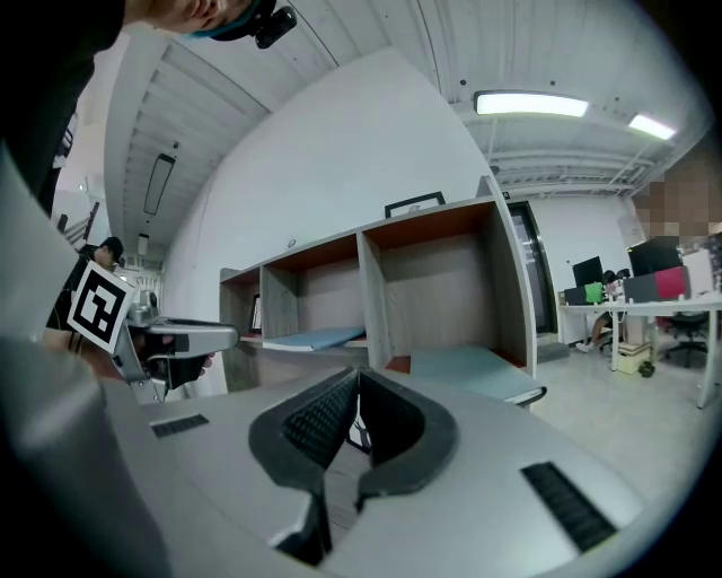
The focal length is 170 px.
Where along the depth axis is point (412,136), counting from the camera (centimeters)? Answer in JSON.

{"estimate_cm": 43.2}

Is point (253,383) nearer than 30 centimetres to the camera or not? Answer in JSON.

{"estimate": false}

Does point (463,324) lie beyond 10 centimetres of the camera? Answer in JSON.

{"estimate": true}

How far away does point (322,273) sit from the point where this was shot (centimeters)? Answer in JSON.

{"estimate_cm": 50.7}

